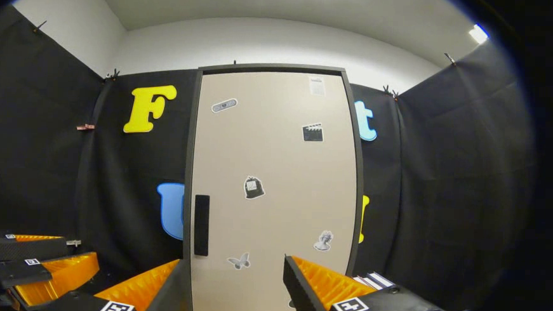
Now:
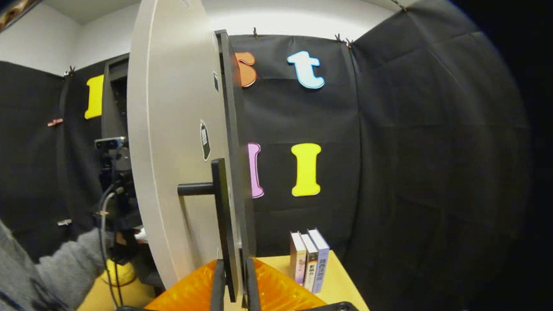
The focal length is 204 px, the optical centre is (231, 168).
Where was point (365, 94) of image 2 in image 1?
[408, 149]
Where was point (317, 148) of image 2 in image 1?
[366, 199]
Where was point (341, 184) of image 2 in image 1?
[381, 233]
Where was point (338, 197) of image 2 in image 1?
[376, 245]
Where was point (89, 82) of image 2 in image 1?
[135, 91]
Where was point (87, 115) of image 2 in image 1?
[127, 128]
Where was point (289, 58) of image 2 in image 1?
hidden
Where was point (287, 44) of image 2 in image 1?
hidden
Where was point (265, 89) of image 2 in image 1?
hidden
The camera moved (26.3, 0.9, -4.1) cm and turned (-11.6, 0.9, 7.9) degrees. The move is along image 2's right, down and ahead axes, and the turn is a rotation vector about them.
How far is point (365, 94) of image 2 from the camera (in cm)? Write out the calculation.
In image 1: (408, 149)
Lens distortion: too large to triangulate
Depth by eye ≈ 85.6 cm
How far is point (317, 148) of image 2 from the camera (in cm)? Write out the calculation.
In image 1: (366, 199)
Lens distortion: too large to triangulate
Depth by eye ≈ 95.0 cm
